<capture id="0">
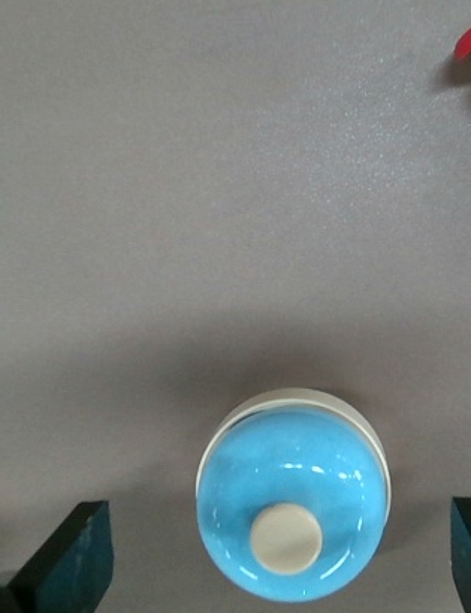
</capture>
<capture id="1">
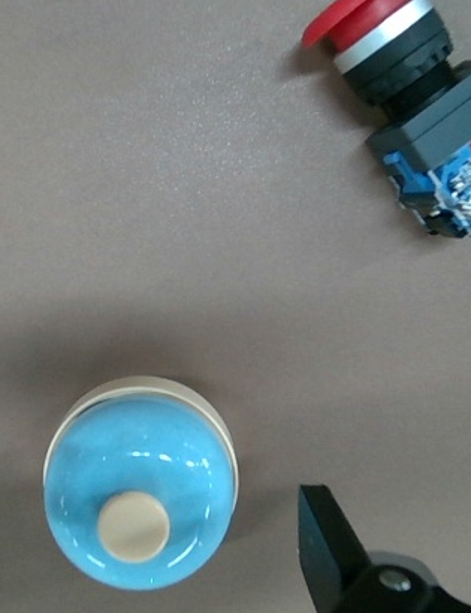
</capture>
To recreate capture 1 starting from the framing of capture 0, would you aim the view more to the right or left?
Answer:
right
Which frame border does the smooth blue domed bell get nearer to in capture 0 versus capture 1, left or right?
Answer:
right
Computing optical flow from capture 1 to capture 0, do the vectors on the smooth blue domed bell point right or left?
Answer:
right
